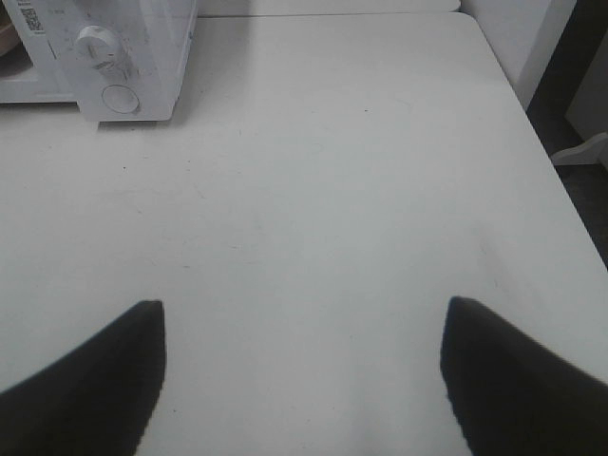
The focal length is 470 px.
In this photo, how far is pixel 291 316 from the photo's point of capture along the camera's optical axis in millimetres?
384

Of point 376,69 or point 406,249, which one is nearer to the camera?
point 406,249

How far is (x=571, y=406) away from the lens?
72 mm

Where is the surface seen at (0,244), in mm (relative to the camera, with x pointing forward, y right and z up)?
(433, -274, -31)

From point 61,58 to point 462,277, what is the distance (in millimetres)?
417

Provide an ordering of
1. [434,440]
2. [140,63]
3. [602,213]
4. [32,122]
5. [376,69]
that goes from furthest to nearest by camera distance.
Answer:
[602,213] > [376,69] > [32,122] > [140,63] > [434,440]

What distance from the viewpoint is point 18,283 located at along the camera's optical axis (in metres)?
0.407

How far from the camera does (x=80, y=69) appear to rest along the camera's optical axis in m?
0.461

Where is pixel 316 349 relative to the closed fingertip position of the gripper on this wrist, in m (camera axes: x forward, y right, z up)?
(0.247, 0.010, -0.076)

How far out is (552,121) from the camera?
1578 mm

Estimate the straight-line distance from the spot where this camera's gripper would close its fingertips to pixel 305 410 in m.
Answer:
0.245

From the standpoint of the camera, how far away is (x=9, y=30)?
1.674 feet

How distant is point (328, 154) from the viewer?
19.83 inches

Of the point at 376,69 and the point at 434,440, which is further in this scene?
the point at 376,69

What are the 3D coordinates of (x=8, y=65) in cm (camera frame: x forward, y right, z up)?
(52.8, -32.6, 15.9)

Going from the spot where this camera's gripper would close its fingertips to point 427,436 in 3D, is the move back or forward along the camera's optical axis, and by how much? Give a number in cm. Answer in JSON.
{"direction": "forward", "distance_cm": 20.6}

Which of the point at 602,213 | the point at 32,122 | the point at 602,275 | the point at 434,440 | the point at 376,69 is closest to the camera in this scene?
the point at 434,440

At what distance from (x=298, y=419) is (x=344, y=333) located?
72 mm

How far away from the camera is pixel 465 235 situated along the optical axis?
0.435 meters

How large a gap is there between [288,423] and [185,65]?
1.411 feet

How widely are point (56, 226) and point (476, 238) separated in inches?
15.22

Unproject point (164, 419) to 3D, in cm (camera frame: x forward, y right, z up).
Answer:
(33.7, -9.8, -14.8)

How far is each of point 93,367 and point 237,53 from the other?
1.934 feet

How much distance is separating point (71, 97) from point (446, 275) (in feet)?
1.408

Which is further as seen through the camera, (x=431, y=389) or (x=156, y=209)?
(x=156, y=209)

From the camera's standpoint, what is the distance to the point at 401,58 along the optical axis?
0.618m

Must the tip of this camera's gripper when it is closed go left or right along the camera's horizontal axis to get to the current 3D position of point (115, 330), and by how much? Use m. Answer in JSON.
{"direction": "left", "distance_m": 0.039}
